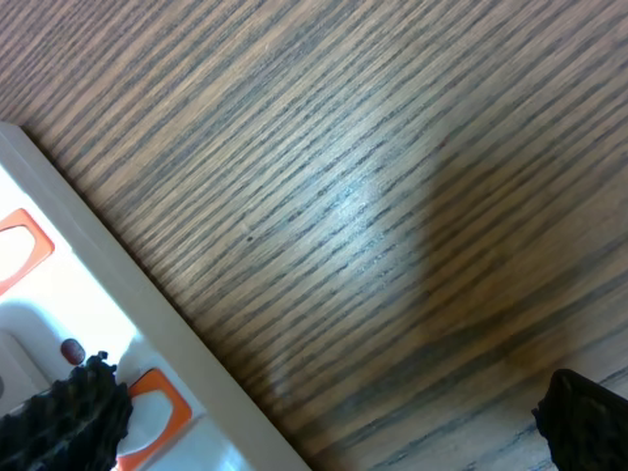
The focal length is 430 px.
how far away is the point at 117,281 from the camera in this shot
Round it.
Answer: 12 cm
How much more distant from the viewpoint is the point at 179,245 than the point at 452,220? Round it.
Answer: 2 cm
At what distance from the camera does the point at 503,62 appear? Round it.
Answer: 10 cm
the camera and the point at 505,52 more than 4 cm apart?
Answer: Yes
In this picture, how far from the camera is the point at 66,135? Round it.
Answer: 13 cm
Give the 3D distance separating the point at 179,245 and the point at 66,135. Round it.
Answer: 5 cm
In the actual world, the point at 189,310 is how far from the point at 503,62? Round it.
Answer: 11 cm
Using depth, how far is the point at 505,52 from the point at 117,281? Round it.
Answer: 12 cm
